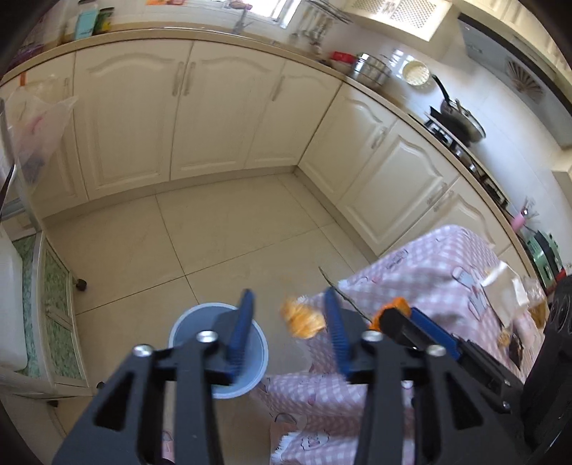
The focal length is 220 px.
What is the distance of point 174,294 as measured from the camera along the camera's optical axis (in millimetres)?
736

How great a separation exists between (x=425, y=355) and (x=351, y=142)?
124.1 cm

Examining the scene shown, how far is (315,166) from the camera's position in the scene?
1365 mm

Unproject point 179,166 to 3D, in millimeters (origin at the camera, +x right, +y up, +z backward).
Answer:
(-517, 345, -922)

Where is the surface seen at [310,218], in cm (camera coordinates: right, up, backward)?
(13.4, 12.4, -130.4)

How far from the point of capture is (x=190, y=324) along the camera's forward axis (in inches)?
19.91

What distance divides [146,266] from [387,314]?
2.894 ft

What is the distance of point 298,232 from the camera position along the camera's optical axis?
1189 mm

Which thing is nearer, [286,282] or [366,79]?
[286,282]

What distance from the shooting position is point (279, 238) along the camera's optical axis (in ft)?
3.644

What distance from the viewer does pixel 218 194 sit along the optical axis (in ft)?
3.707

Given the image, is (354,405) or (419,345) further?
(354,405)

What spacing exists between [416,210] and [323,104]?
0.781m

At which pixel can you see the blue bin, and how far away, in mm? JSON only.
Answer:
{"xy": [178, 323], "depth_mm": 456}

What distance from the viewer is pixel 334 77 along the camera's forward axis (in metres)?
0.946

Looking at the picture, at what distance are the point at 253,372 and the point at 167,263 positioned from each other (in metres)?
0.555

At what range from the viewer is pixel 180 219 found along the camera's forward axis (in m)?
0.938

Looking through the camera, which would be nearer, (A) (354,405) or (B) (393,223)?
(A) (354,405)
